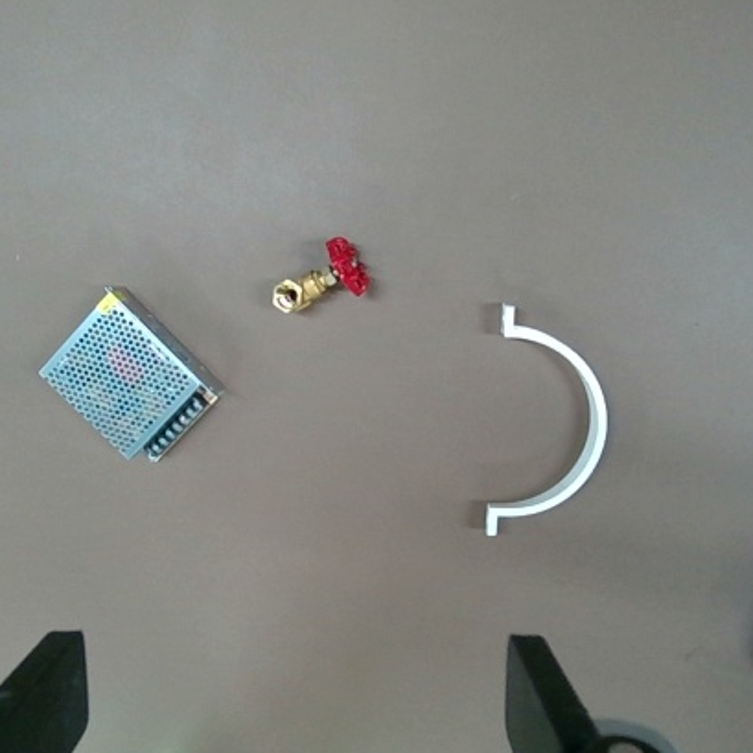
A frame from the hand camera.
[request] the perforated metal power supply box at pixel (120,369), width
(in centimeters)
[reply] approximately 12.7 cm
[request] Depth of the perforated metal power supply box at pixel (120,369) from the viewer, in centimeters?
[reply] approximately 61.4 cm
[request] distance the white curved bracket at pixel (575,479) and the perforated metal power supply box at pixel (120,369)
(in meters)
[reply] approximately 0.399 m
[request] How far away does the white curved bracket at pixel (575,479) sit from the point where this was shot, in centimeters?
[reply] approximately 60.2 cm
